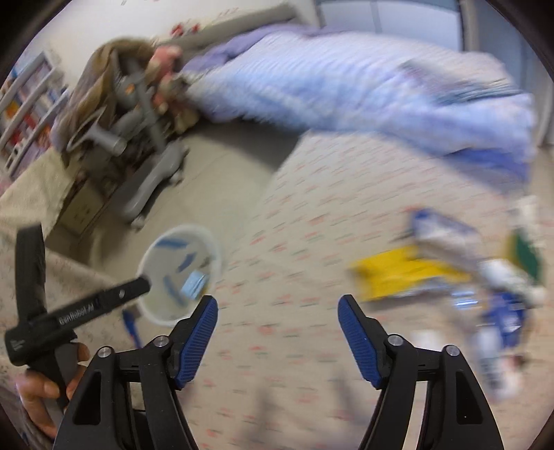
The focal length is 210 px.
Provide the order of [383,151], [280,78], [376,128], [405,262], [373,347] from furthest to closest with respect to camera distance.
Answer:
[280,78]
[376,128]
[383,151]
[405,262]
[373,347]

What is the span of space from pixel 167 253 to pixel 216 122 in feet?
4.39

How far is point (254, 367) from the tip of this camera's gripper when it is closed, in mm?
134

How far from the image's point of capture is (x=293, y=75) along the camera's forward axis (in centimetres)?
47.6

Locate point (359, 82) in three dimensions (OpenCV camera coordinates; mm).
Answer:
(183, -364, 356)

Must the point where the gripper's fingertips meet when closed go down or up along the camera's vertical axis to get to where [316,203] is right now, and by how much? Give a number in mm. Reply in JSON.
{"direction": "up", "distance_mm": 96}

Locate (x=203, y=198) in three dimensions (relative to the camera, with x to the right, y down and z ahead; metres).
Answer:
(-0.335, -0.204, 0.904)

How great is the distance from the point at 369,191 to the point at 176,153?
116.1 cm

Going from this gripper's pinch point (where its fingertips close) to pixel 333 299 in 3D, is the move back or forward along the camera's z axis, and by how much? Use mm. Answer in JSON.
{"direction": "forward", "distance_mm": 99}

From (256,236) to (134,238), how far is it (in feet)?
3.05

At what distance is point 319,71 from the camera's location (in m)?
0.42

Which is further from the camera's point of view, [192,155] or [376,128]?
[192,155]

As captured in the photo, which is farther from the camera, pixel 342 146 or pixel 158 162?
pixel 158 162

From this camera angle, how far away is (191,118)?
1261mm

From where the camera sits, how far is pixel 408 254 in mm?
213

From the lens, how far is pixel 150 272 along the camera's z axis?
14.51 inches

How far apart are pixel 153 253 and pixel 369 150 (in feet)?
1.49

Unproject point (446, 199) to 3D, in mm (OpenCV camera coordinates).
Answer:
(255, -66, 245)

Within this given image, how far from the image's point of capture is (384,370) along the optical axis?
6.0cm

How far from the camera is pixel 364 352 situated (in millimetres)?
76

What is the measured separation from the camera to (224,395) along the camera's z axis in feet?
0.65

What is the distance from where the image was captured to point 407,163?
0.30 metres

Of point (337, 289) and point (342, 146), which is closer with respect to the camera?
point (337, 289)

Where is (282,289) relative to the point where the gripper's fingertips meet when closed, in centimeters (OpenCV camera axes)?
(0.4, 1.9, 12.3)

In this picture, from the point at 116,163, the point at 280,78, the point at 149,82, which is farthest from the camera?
the point at 116,163

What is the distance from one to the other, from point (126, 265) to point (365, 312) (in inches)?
40.96

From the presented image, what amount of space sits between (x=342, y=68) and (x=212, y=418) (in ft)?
2.32
